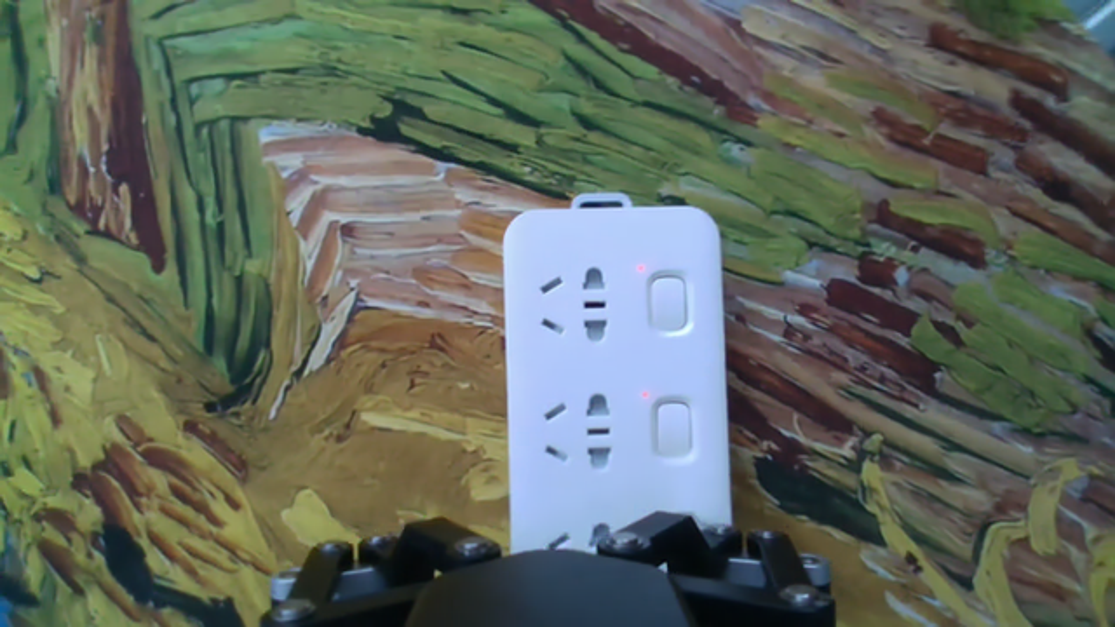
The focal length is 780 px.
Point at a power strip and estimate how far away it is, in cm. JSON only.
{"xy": [614, 288], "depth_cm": 26.1}
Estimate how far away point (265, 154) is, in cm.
28.5
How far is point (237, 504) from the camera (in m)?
0.28
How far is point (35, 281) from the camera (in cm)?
28.0
